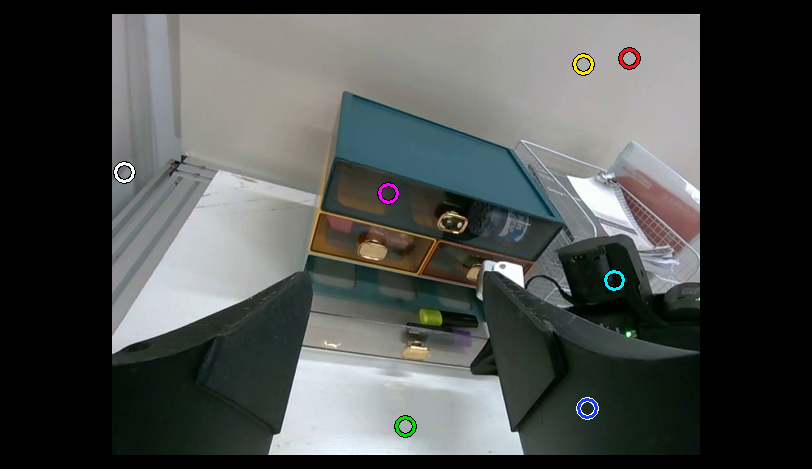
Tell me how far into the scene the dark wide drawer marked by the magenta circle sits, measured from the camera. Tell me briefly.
Estimated at 44.1 centimeters.
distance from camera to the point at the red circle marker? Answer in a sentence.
The camera is 65.1 centimeters from the point at the red circle marker.
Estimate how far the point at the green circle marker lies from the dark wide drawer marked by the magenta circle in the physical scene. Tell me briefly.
28.6 centimeters
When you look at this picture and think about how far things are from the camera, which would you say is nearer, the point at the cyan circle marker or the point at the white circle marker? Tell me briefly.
The point at the cyan circle marker, it seems.
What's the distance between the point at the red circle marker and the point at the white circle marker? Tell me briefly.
Straight line: 96.9 centimeters.
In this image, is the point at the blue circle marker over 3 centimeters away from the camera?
Yep
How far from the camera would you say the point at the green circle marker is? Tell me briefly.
It's roughly 43.8 centimeters from the lens.
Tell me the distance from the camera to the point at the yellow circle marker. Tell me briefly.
Approximately 65.4 centimeters.
